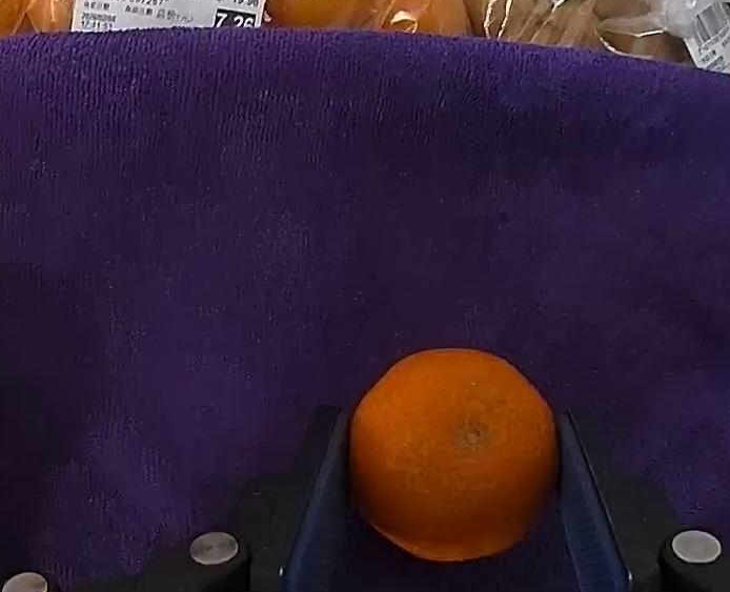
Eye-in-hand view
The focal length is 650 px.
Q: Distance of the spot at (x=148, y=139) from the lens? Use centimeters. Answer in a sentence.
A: Seen from the camera, the spot at (x=148, y=139) lies at a depth of 13.7 cm.
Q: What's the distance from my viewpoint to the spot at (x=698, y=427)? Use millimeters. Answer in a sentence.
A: The spot at (x=698, y=427) is at a depth of 147 mm.
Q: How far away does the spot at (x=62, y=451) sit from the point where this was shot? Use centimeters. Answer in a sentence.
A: From the viewpoint of this photo, the spot at (x=62, y=451) is 12.1 cm away.
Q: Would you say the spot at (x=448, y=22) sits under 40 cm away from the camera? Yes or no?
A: Yes.
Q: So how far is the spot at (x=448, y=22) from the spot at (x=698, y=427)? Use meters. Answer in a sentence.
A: The vector from the spot at (x=448, y=22) to the spot at (x=698, y=427) has a length of 0.135 m.
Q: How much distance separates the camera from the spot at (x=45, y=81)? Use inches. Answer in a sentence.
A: The camera sees the spot at (x=45, y=81) at a depth of 5.0 in.
